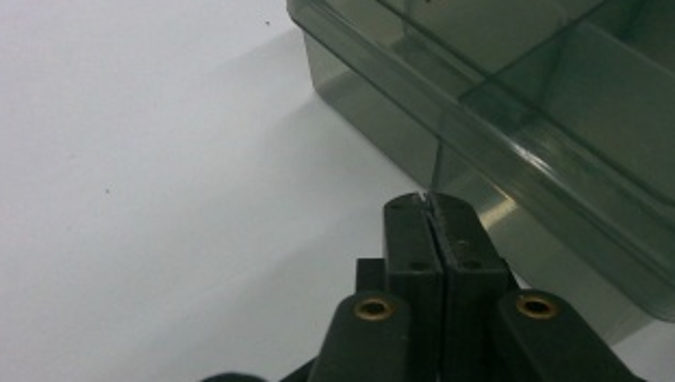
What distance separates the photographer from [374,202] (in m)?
0.177

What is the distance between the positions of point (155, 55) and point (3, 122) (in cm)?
12.3

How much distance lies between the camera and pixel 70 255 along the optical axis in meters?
0.240

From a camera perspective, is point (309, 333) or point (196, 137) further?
point (196, 137)

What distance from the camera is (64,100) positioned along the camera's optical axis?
335 millimetres

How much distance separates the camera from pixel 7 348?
0.221 metres

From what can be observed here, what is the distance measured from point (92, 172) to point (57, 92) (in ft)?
0.353

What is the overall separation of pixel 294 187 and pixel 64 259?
125mm

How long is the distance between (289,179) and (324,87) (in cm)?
4.6

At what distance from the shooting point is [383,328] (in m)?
0.066

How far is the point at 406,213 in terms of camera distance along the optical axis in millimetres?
96

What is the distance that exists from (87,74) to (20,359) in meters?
0.203

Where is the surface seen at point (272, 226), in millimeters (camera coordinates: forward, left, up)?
(193, 25, -14)

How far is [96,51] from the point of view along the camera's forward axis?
1.175 feet

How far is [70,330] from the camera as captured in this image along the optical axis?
21.0 cm

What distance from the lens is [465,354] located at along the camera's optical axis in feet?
0.249

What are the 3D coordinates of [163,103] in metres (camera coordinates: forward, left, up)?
(0.283, 0.099, 0.050)

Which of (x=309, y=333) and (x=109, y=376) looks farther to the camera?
(x=109, y=376)

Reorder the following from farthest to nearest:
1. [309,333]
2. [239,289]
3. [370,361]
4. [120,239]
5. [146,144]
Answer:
[146,144] → [120,239] → [239,289] → [309,333] → [370,361]

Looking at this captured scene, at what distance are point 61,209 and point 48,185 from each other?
0.029 meters

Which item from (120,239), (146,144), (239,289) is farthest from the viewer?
(146,144)

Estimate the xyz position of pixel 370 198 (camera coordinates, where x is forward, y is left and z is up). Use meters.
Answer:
(0.179, -0.013, -0.003)

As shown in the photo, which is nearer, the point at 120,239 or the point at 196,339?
the point at 196,339
